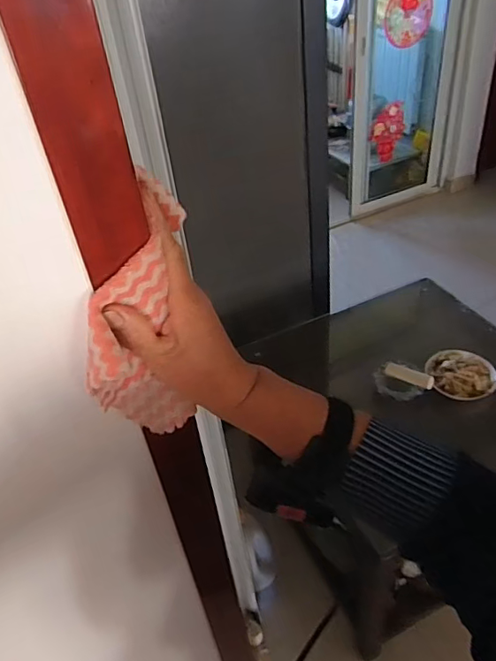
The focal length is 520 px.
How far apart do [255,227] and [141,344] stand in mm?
1376

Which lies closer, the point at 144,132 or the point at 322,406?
the point at 322,406

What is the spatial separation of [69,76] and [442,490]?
362 millimetres

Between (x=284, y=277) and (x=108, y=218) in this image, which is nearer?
(x=108, y=218)

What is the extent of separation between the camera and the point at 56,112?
0.912 feet

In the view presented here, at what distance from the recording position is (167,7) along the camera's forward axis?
1.155 metres

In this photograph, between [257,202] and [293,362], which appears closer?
[257,202]

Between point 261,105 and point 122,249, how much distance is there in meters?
1.262

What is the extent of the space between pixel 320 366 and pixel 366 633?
86.3 cm

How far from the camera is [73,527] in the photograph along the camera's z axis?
0.467 m

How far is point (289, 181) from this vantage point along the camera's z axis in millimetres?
1570

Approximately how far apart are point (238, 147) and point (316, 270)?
0.488 meters

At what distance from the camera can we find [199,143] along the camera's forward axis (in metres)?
1.524

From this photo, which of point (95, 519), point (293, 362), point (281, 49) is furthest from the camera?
point (293, 362)

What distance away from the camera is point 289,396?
40.4cm

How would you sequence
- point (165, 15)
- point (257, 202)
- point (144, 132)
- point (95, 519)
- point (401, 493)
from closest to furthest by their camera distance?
point (401, 493), point (95, 519), point (144, 132), point (165, 15), point (257, 202)

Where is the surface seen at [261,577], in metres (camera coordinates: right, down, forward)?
(0.036, 0.670, 1.415)

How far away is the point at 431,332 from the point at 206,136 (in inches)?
35.28

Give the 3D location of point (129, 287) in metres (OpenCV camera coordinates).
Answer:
(-0.078, -0.029, 0.344)

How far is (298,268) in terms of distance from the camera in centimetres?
174.1

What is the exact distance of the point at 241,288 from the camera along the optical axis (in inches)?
71.68

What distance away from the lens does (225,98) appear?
4.780ft

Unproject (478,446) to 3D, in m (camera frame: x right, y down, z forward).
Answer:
(0.556, 0.280, 1.242)
